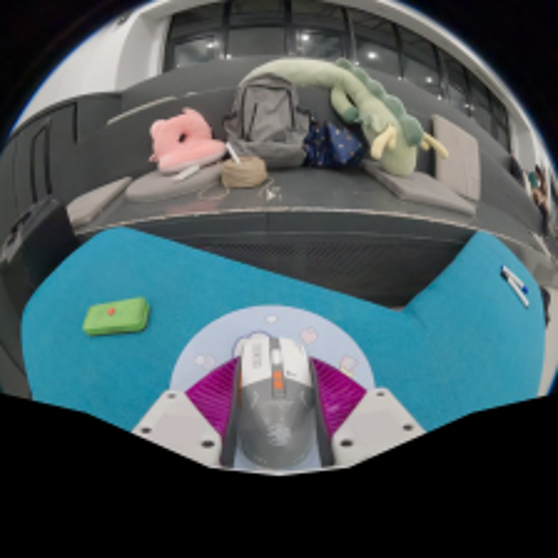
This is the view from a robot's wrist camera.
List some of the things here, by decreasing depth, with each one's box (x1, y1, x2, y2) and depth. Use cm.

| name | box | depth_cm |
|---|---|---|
| pink plush pillow | [149, 110, 227, 174] | 76.2 |
| navy blue patterned bag | [304, 120, 364, 169] | 75.0 |
| gray backpack | [224, 75, 309, 169] | 67.6 |
| gray seat cushion | [361, 159, 476, 217] | 66.7 |
| beige woven basket | [219, 157, 267, 187] | 60.9 |
| gray seat cushion | [125, 164, 222, 202] | 60.7 |
| green case | [82, 296, 149, 336] | 21.6 |

